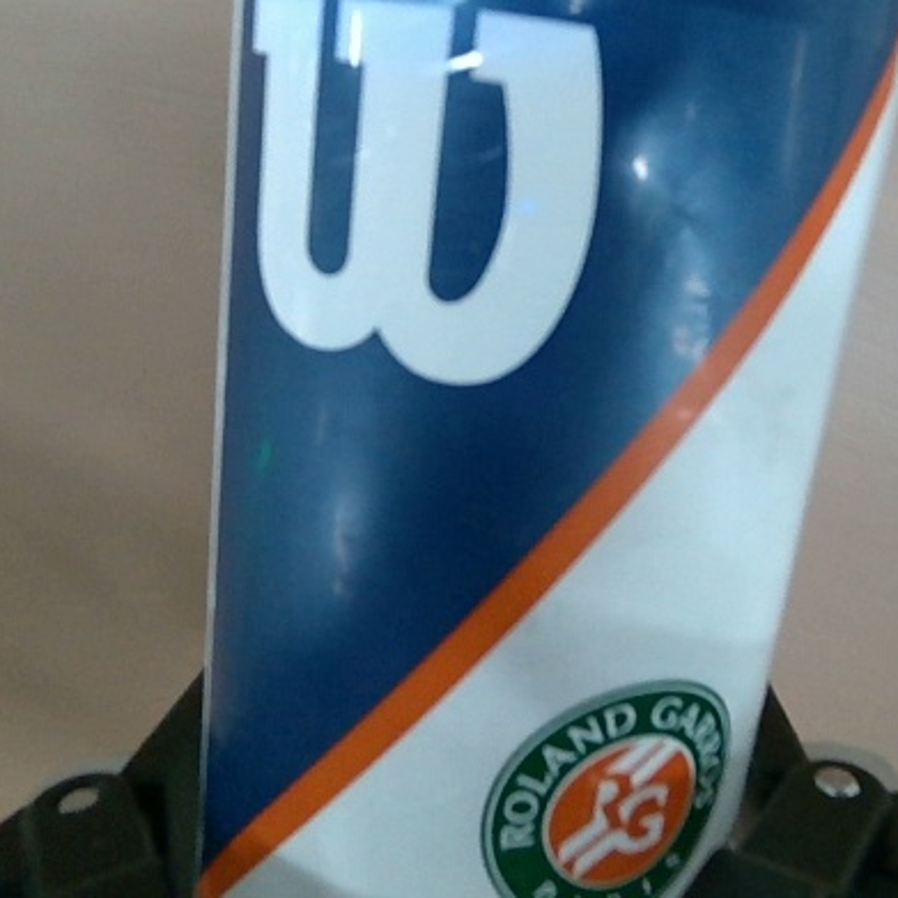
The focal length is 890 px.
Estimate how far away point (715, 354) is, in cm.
9.0
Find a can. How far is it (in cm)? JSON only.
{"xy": [570, 47], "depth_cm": 8.0}
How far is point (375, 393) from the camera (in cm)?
8.8
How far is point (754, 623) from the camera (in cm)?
10.3
